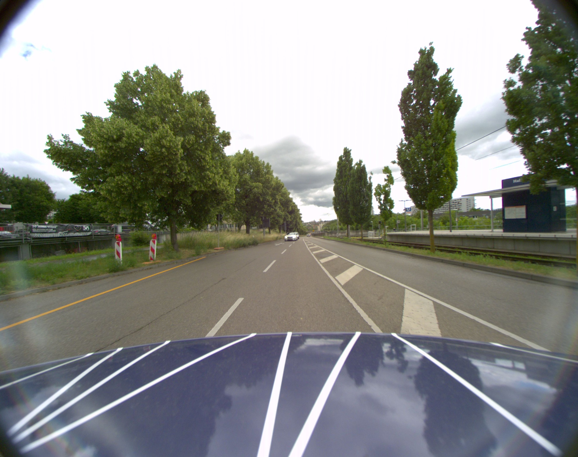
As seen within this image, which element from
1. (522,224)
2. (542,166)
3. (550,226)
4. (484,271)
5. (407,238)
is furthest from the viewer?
(407,238)

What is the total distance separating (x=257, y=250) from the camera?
17.6 meters

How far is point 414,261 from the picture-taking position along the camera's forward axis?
9.99m

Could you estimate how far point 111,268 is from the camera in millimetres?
7734

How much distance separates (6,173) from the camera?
136 ft

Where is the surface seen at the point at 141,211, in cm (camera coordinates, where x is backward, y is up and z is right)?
(-1106, 103, -811)

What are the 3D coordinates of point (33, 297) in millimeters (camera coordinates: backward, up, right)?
(-5573, -1827, -7054)

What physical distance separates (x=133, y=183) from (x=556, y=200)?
23.0 meters

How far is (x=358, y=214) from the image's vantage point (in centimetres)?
2129

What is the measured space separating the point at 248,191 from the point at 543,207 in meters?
24.0

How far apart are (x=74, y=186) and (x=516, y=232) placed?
87.3 ft

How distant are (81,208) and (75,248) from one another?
4280cm

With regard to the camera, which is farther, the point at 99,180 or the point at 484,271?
the point at 99,180

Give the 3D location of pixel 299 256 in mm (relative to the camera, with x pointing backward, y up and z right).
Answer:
(-13051, -1677, 574)

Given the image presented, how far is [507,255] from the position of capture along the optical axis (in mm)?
11532

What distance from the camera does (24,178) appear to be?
42967 millimetres

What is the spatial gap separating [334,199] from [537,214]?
1850 cm

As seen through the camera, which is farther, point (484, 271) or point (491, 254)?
point (491, 254)

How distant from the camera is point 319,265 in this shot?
954 cm

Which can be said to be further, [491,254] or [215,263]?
[491,254]

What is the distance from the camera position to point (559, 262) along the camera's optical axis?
9.30 metres

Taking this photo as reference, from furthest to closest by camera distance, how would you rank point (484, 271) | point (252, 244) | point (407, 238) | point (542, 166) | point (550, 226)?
point (407, 238) → point (252, 244) → point (550, 226) → point (484, 271) → point (542, 166)

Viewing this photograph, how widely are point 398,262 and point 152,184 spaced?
12920 millimetres
